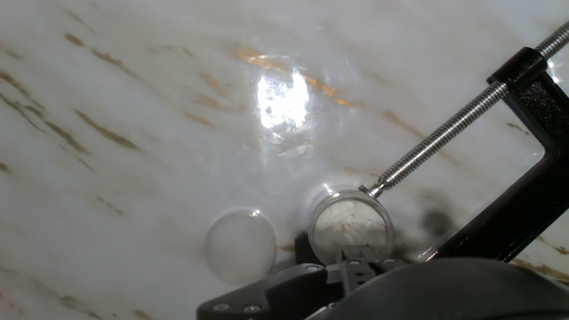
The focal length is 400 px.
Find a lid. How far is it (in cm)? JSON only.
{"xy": [241, 244], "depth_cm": 37.6}
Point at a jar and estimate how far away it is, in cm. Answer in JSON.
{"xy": [350, 225], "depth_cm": 32.2}
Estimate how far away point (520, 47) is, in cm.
37.2
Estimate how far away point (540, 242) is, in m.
0.374
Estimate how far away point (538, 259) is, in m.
0.374
